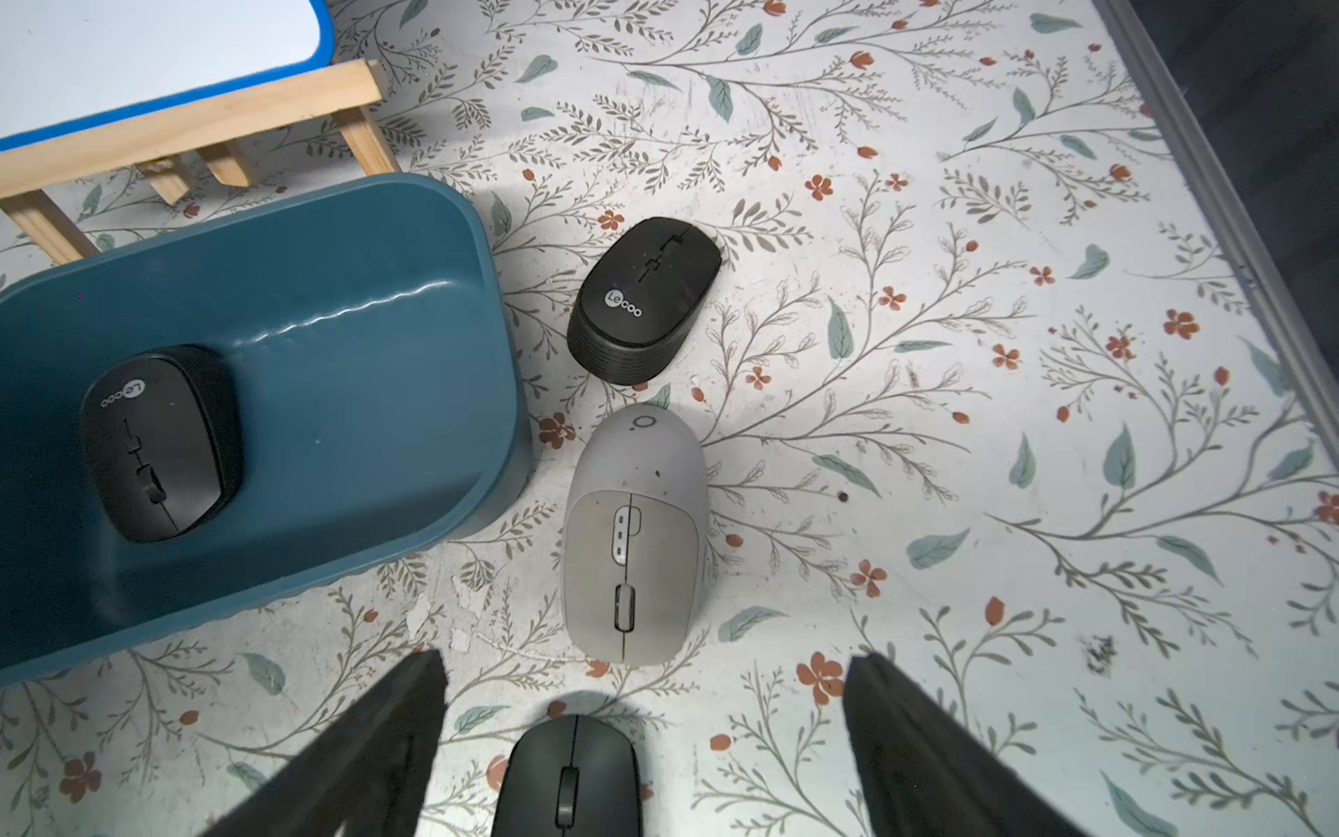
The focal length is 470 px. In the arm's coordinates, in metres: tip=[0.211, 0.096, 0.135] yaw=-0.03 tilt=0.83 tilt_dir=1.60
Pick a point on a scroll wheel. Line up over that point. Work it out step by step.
Scroll wheel: pixel (154, 489)
Spot straight below the gripper: (669, 640)
Offset right in the image ≈ -0.242 m
Offset up in the image ≈ 0.057 m
Image right, in the arm's axes = (cos(yaw), sin(yaw)) = (cos(-0.03), sin(-0.03)) = (1.000, -0.030)
Image up, in the arm's axes = (-sin(yaw), cos(yaw)) = (0.030, 1.000)
Move = offset right × image right + offset up × image up = -0.242 × (1.000, -0.030) + 0.057 × (0.030, 1.000) = (-0.240, 0.064) m
New position = tip + move = (0.211, 0.096) + (-0.240, 0.064) = (-0.029, 0.160) m
Distance to move = √((-0.240)² + 0.064²) = 0.248 m
Lined up before the move (within 0.02 m)? 0.248 ≥ 0.02, so no
